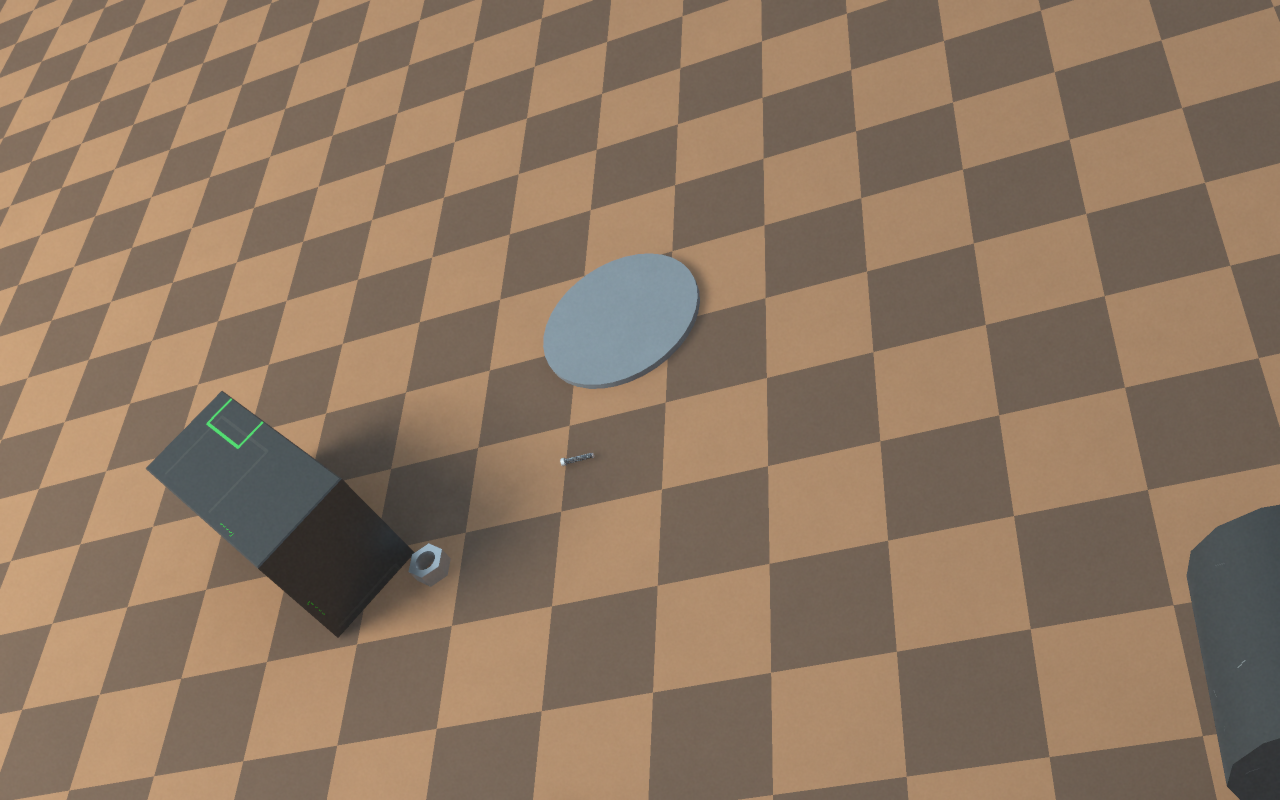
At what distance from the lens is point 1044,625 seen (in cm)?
61.7

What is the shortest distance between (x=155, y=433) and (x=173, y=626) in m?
0.18

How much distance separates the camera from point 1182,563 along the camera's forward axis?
609 mm

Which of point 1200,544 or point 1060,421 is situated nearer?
point 1200,544

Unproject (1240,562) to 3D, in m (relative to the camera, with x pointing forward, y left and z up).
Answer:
(0.385, -0.163, -0.044)

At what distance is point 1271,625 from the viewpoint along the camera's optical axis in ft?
1.21

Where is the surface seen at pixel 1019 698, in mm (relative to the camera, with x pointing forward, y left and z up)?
(602, -161, -127)

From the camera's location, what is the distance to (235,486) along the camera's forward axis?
781 mm

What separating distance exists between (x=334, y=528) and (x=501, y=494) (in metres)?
0.10

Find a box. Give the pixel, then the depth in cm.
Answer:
[282,511], 75.2 cm

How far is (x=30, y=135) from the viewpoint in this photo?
135.6 centimetres

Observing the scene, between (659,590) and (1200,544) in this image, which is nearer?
(1200,544)

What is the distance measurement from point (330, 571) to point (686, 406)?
0.699 feet

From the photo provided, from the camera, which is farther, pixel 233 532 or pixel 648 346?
pixel 648 346

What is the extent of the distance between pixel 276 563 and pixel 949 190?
42.2cm

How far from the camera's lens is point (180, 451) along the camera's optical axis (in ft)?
2.69

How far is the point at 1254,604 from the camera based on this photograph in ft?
1.23

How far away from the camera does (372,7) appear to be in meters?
1.23
